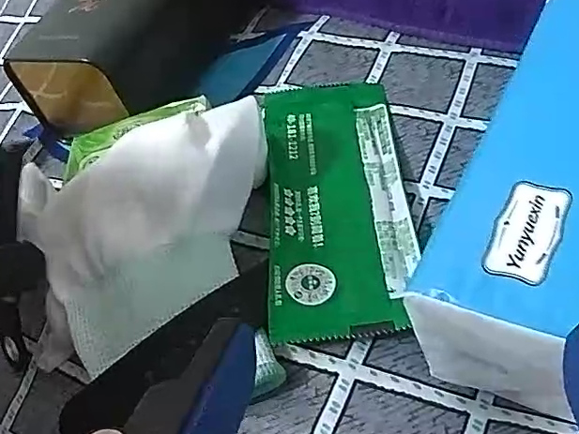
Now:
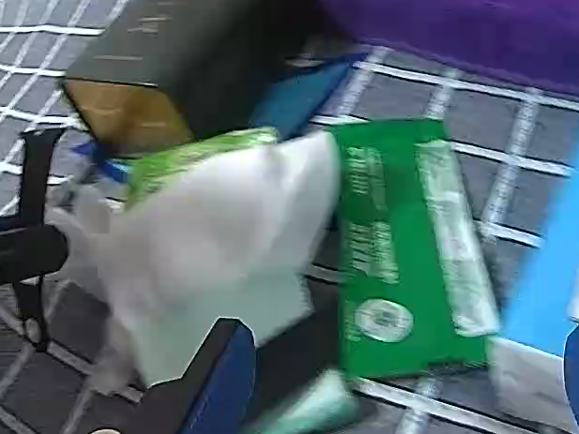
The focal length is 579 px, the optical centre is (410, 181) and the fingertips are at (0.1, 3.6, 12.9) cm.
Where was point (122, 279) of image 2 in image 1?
[57, 253]
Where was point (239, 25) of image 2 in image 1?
out of view
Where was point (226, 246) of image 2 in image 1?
[153, 214]
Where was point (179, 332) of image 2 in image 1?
[111, 302]
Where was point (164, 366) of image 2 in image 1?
[100, 339]
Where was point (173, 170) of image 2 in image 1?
[109, 144]
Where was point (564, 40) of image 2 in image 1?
out of view
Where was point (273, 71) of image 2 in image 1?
[216, 46]
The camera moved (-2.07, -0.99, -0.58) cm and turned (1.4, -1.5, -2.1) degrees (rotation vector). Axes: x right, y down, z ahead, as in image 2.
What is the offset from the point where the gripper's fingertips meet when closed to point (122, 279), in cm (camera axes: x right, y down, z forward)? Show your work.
In image 1: (57, 253)
Lens distortion: too large to triangulate
Depth by eye ≈ 19.6 cm
Right of the camera ≈ -10.8 cm
Down from the camera ≈ 3.7 cm
Offset = (right, down, depth) - fingertips = (-10.8, 3.7, 19.6) - (0.1, 3.6, 12.9) = (-10.9, 0.1, 6.7) cm
Would closing now pinch that exact spot? no
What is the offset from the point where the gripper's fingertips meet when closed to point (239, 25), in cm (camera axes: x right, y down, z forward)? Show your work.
In image 1: out of view, so can't triangulate
Depth by eye ≈ 26.0 cm
Right of the camera ≈ -8.1 cm
Down from the camera ≈ -7.4 cm
Offset = (right, down, depth) - fingertips = (-8.1, -7.4, 26.0) - (0.1, 3.6, 12.9) = (-8.2, -11.0, 13.1) cm
Would closing now pinch that exact spot? no
